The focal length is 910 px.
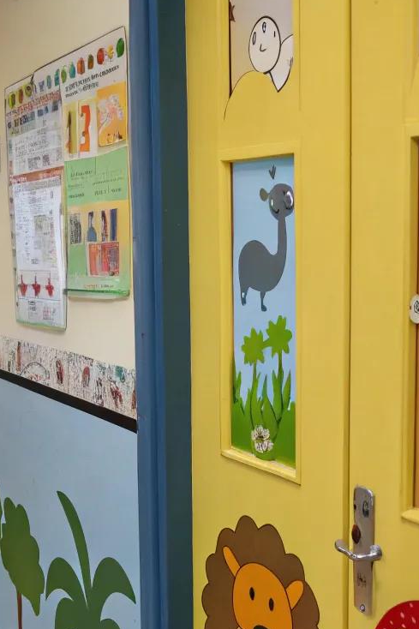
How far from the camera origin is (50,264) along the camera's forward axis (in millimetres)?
2610

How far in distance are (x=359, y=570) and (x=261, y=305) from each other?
55 centimetres

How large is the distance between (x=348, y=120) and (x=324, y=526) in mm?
717

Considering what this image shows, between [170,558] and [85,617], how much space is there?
1.91 ft

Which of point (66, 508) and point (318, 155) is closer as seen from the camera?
point (318, 155)

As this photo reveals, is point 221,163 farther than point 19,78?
No

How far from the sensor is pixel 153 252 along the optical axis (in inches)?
79.3

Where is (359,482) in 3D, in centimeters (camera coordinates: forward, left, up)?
(158, -26, -29)

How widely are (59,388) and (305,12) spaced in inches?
52.4

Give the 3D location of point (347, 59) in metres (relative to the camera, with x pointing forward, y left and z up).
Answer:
(1.56, -0.23, 0.42)

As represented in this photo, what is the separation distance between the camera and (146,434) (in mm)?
2054

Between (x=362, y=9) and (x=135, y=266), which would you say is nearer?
(x=362, y=9)

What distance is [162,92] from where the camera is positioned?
78.6 inches

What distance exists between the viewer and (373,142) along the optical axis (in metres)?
1.51

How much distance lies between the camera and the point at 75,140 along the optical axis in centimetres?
240

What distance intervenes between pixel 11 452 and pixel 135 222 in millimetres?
1294

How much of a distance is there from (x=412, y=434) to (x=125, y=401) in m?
0.88

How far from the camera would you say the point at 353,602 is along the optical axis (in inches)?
62.8

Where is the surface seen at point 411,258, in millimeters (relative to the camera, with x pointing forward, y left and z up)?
(1447, -312, 85)

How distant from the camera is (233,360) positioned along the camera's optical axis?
1.92 meters

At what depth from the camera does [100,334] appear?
233 cm

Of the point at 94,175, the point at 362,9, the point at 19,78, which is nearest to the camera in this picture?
the point at 362,9

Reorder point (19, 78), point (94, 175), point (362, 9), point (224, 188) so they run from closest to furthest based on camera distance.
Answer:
point (362, 9)
point (224, 188)
point (94, 175)
point (19, 78)
